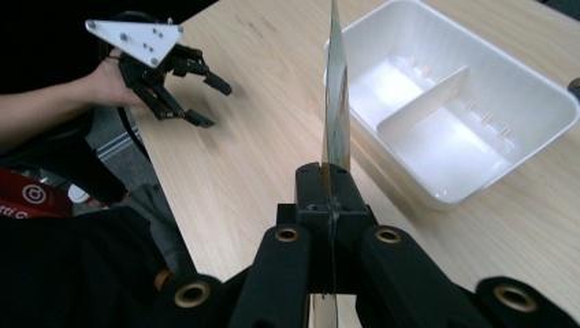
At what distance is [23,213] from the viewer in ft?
3.49

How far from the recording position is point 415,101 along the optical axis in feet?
1.11

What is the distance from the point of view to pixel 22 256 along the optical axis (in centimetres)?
37.4

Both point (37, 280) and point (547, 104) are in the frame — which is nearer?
point (547, 104)

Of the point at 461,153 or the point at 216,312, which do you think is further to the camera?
the point at 461,153

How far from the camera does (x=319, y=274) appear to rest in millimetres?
79

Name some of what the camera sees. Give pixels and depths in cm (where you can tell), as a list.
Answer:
- pouch (335, 89)
- divided tray (541, 89): 27.8 cm

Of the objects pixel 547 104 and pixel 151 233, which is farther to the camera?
pixel 151 233

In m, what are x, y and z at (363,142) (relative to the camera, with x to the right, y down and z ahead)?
(0.096, -0.027, 0.389)

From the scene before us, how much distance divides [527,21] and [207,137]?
19.25 inches

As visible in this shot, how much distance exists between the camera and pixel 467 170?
343mm

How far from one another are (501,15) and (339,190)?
50.3 centimetres

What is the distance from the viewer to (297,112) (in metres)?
0.43

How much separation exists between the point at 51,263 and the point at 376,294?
474 mm

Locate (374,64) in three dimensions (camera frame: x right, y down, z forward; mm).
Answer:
(122, -143, 427)

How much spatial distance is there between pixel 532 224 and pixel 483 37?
27.1cm

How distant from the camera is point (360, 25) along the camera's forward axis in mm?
363

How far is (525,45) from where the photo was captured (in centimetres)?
40.0
